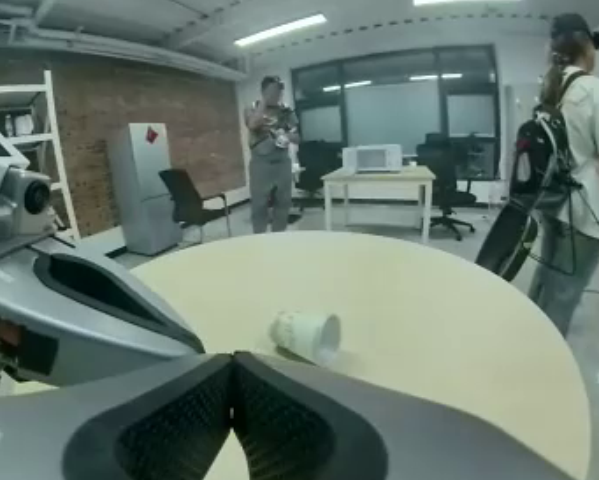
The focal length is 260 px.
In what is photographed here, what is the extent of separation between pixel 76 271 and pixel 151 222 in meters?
2.951

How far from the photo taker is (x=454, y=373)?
0.335m

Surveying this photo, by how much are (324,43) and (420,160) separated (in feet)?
9.291

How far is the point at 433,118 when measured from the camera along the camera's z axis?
13.729 feet

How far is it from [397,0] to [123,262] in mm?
4806

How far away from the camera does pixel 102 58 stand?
2.237 m

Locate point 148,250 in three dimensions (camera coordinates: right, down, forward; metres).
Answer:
(-1.727, 0.135, 2.744)

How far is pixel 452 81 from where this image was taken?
3.867 m

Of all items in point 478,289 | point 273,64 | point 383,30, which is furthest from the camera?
point 273,64

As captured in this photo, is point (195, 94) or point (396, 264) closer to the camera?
point (396, 264)

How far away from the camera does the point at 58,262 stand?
10.4 centimetres

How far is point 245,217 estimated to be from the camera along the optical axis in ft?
13.521

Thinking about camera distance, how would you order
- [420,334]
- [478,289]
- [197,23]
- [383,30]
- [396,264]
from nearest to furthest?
[420,334] < [478,289] < [396,264] < [197,23] < [383,30]

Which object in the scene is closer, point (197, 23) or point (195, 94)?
point (197, 23)

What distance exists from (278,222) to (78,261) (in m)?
2.687

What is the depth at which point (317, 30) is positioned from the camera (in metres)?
3.651

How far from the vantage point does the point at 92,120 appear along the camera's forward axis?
2.282 metres

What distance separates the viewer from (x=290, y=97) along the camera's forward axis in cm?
484.0

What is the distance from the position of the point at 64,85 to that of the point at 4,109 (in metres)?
0.743

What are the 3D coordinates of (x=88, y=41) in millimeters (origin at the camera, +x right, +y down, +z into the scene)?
(-2045, -2075, 1765)

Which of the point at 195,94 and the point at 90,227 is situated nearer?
the point at 90,227

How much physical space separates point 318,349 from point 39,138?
241.3 centimetres

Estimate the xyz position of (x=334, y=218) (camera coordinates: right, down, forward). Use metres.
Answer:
(0.509, -0.301, 3.896)
